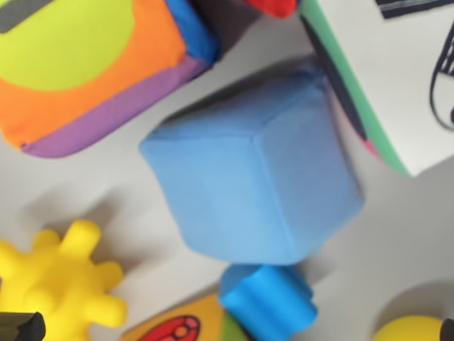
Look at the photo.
Q1. Set the gripper width for the soft blue cube at pixel (x=251, y=171): how wide is it in cm? Digits only.
A1. 9.3

Q2. Which is the closer of the two, the black bird drawing at pixel (x=446, y=49) or the bin at pixel (x=437, y=225)?
A2. black bird drawing

Q3. which one closer to camera, the yellow spiky ball at pixel (x=56, y=284) or the lime circle at pixel (x=56, y=39)?
A3. lime circle

